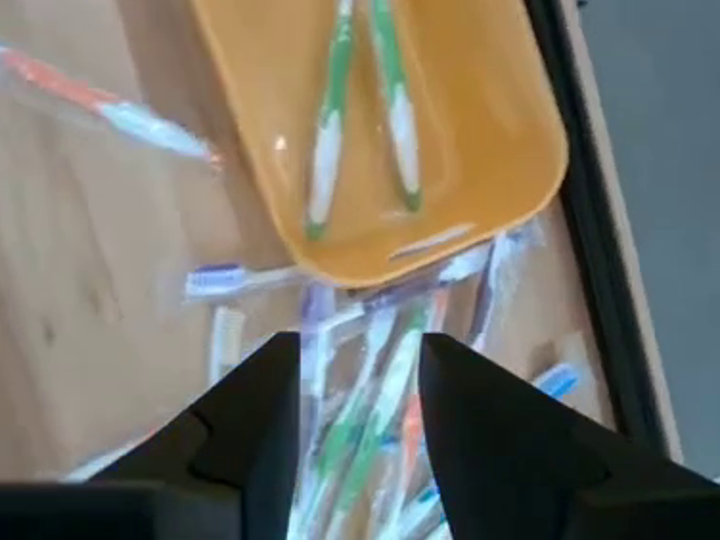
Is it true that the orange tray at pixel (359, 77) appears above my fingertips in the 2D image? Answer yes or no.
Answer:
Yes.
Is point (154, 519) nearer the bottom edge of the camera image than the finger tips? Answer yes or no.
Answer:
Yes.
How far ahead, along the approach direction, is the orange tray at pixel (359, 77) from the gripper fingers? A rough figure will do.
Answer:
Something like 11 inches.
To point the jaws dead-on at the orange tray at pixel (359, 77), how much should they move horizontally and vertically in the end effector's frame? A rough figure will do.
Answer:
Move 1 inch to the right and 1 inch up.
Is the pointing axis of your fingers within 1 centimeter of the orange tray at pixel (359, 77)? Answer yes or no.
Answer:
no
